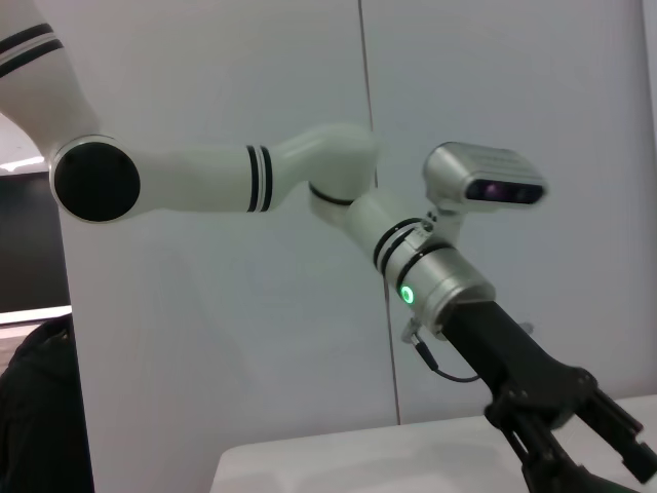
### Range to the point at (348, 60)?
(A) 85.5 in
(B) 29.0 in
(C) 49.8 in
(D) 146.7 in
(B) 29.0 in

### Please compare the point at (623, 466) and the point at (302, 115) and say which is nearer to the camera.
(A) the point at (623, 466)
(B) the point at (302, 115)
(A) the point at (623, 466)

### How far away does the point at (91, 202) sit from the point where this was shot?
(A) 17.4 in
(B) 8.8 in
(A) 17.4 in

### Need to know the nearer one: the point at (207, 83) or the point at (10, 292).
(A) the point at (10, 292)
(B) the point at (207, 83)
(B) the point at (207, 83)

